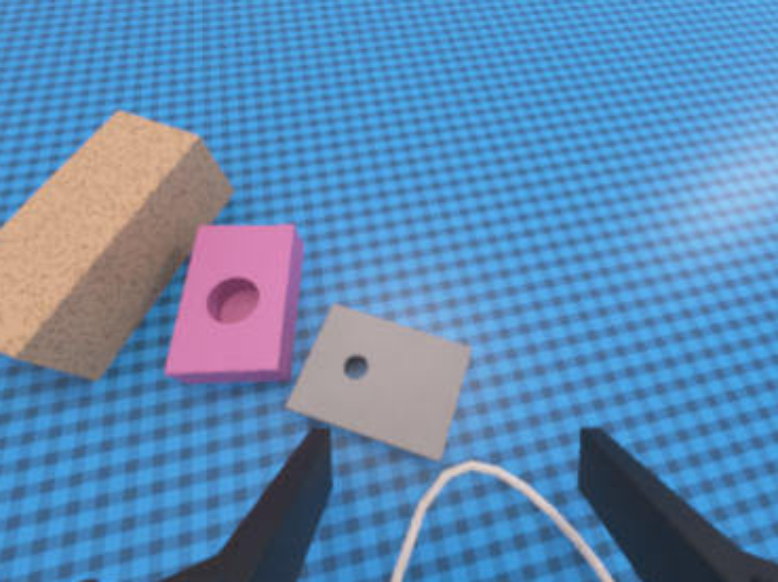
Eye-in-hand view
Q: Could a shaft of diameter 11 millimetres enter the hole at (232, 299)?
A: yes
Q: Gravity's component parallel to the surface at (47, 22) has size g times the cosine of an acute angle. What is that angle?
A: 90°
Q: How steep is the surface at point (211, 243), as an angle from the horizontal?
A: 0°
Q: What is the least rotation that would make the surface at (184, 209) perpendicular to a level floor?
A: 0°
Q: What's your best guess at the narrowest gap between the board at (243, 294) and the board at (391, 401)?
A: 6 millimetres
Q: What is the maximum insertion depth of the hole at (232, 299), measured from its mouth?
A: 12 millimetres
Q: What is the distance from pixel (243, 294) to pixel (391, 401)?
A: 80 millimetres
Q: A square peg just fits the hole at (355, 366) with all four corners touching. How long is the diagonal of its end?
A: 10 millimetres
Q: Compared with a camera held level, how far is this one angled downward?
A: 65°
